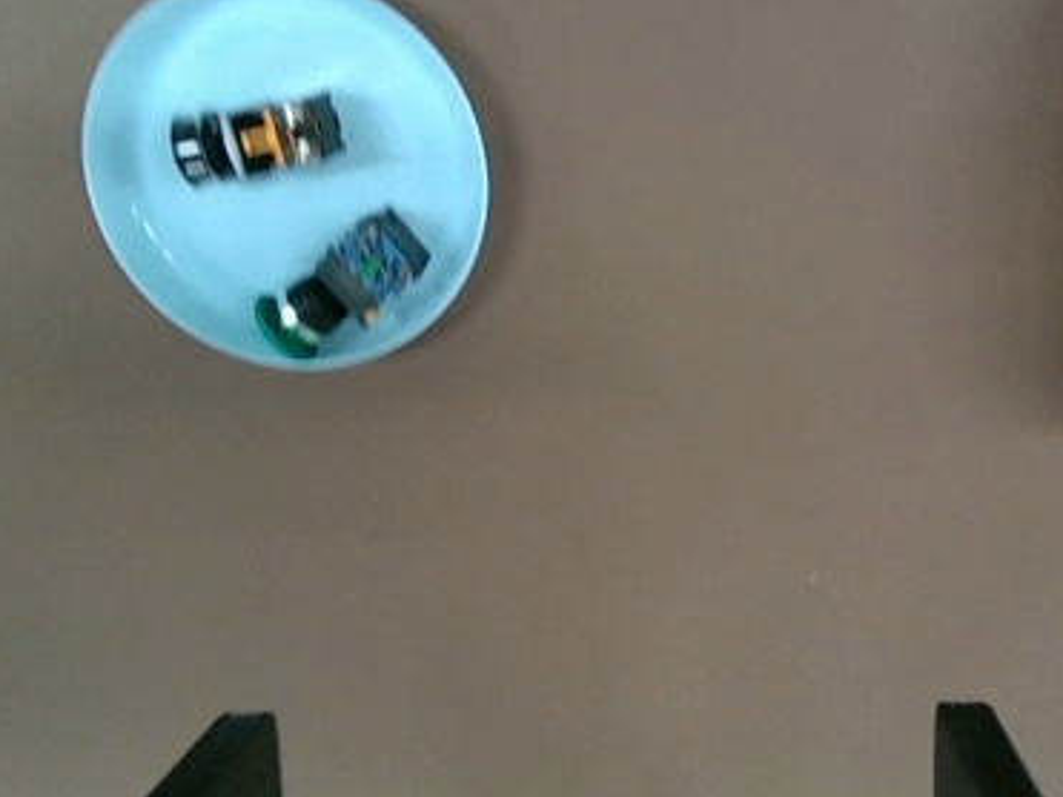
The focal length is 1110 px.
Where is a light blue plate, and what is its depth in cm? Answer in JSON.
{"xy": [239, 35], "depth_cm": 50.3}
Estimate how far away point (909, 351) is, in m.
0.553
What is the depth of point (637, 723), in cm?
62.4
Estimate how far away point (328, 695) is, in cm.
61.8
